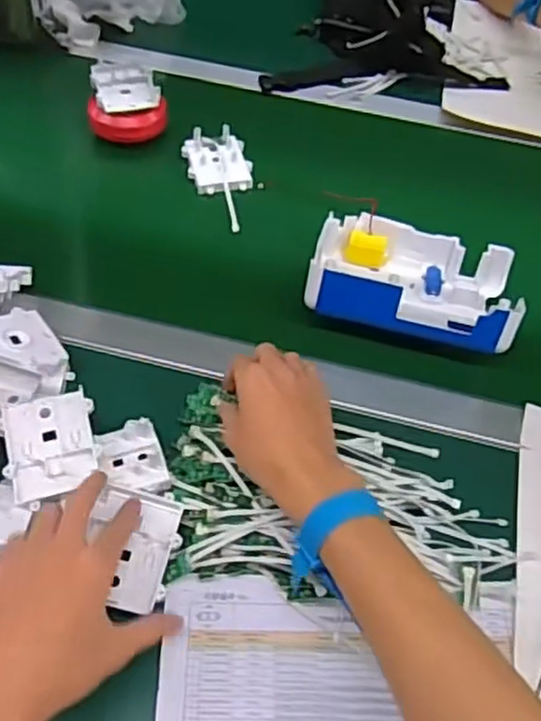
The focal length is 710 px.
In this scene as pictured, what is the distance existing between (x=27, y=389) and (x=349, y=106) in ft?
1.812

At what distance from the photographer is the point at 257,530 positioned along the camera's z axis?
19.56 inches

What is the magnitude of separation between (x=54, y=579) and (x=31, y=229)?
0.839m

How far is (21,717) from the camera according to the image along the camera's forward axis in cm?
36.6

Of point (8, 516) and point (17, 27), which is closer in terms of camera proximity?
point (8, 516)

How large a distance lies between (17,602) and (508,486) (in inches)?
14.87

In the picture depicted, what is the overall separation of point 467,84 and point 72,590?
0.784m

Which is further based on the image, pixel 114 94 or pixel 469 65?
pixel 469 65

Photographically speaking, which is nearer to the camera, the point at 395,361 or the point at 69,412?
the point at 69,412

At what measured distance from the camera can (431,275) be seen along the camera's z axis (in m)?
0.690

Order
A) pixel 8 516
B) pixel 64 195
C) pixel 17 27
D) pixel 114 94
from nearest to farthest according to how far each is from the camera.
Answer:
pixel 8 516 < pixel 114 94 < pixel 17 27 < pixel 64 195

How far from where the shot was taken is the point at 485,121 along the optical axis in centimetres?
89.4

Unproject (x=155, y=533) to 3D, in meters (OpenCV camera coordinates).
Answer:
(-0.081, 0.122, 0.494)

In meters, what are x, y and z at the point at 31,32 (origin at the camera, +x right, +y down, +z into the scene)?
(-0.296, -0.407, 0.866)

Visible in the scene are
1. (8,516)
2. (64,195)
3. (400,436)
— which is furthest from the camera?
(64,195)

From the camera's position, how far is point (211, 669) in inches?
18.16

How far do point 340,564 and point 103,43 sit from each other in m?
0.766

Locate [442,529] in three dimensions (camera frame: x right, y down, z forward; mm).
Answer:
(128, 125, 527)

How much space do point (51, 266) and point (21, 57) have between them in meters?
0.347

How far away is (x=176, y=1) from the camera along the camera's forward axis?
3.062ft

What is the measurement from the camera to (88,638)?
405mm

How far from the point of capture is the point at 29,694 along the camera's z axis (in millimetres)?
372

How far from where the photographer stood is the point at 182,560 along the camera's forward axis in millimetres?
494
